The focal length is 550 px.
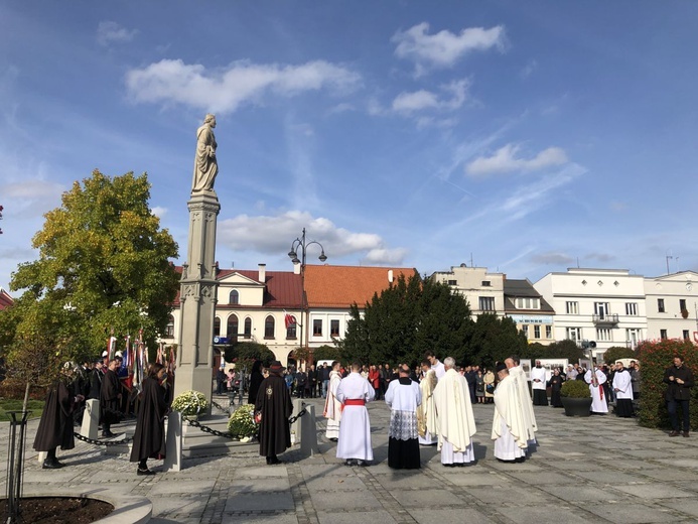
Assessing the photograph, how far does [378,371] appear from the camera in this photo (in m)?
27.0

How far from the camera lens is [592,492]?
758cm

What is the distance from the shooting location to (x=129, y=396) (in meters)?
18.2

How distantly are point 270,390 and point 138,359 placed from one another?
10.6 metres

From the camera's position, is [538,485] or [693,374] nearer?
[538,485]

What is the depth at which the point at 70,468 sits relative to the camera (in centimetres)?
979

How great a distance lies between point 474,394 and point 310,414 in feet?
49.2

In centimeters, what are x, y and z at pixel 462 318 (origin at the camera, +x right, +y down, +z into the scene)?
(682, 341, 3309)

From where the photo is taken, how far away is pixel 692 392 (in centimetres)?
1409

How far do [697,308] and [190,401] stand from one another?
69644mm

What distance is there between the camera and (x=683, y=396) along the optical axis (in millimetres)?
13102

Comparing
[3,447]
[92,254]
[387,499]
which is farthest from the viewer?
[92,254]

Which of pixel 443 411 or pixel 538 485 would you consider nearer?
pixel 538 485

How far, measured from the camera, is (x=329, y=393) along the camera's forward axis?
43.6 feet

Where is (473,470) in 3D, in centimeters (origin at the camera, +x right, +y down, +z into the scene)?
(212, 353, 937)

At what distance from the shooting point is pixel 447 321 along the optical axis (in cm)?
3250

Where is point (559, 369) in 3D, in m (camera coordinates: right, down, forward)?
(9.40, 4.79, 24.64)

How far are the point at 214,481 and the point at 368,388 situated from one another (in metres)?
3.07

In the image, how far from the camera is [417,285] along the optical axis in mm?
34969

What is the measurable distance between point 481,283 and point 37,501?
60351 mm

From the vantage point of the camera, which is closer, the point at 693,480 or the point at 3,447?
the point at 693,480

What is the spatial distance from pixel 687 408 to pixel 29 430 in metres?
17.0

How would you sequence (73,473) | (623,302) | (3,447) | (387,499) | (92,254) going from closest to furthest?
(387,499) < (73,473) < (3,447) < (92,254) < (623,302)
